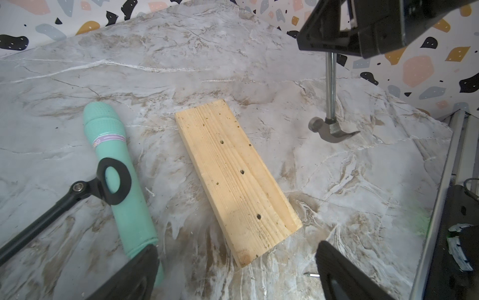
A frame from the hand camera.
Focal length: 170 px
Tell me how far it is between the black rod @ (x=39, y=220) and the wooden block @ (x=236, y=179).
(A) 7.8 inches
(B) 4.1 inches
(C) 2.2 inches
(A)
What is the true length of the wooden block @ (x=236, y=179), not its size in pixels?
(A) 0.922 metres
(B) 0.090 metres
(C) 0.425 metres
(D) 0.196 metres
(D)
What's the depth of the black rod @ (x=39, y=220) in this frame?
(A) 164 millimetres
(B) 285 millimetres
(A)
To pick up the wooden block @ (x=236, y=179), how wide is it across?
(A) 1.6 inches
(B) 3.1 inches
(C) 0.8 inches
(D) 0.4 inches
(B)
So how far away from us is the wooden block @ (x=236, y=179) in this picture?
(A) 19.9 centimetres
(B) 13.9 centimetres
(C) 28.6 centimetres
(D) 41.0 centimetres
(A)
